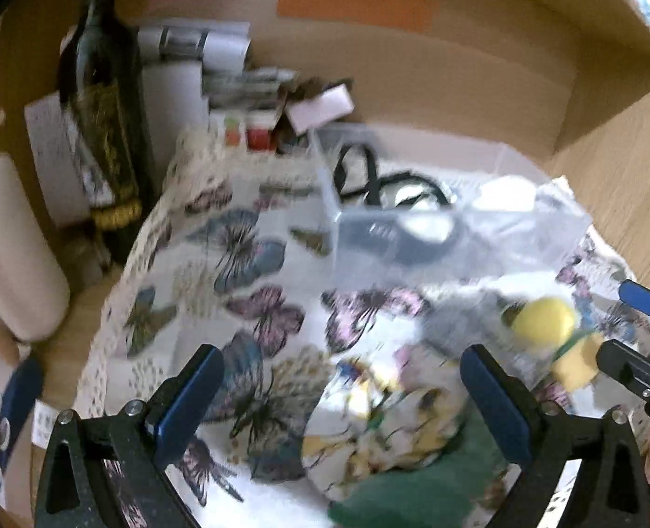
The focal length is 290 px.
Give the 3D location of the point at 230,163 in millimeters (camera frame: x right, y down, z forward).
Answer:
(-95, -100, 263)

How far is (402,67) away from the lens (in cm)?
31.7

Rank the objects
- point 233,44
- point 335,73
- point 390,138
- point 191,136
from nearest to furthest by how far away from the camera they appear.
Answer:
point 233,44, point 191,136, point 390,138, point 335,73

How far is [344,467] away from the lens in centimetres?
9.9

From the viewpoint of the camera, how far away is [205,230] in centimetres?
23.2

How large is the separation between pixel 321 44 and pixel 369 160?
0.715 feet

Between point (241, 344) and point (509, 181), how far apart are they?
25.3 centimetres

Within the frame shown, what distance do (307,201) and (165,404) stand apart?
23.7 centimetres

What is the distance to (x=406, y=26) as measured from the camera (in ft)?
0.899

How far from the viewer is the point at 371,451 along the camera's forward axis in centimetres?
9.9

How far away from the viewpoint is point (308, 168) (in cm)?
29.9

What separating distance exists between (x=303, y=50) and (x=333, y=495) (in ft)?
1.400

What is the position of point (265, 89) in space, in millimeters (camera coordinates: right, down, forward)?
(-59, -165, 231)

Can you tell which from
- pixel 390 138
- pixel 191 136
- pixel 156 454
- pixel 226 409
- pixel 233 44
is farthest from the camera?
pixel 390 138

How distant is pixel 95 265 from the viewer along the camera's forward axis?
8.35 inches

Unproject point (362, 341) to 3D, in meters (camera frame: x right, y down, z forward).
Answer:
(0.023, 0.048, 0.174)

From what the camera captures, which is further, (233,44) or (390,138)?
(390,138)

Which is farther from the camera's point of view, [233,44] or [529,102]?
[529,102]

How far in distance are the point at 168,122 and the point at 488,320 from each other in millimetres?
317

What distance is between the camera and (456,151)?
303 millimetres

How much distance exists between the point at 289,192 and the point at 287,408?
21.3 cm

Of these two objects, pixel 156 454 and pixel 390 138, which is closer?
pixel 156 454

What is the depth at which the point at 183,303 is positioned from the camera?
7.23 inches
